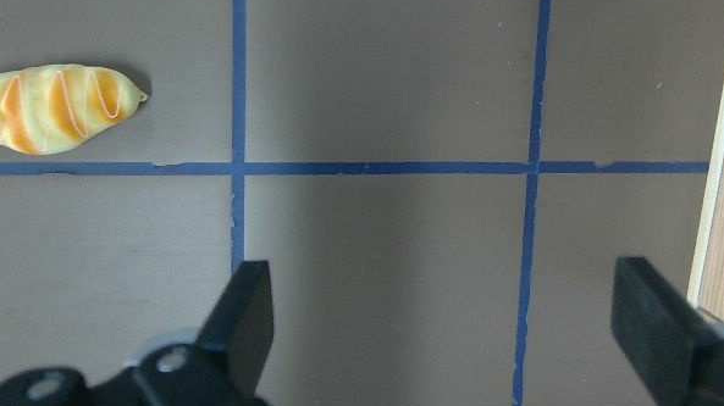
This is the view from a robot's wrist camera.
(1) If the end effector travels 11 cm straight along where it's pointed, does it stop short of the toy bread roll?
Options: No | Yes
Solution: Yes
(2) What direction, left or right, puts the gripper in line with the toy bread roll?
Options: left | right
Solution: left
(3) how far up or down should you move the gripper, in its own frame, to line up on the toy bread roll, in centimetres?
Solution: Up 1 cm.
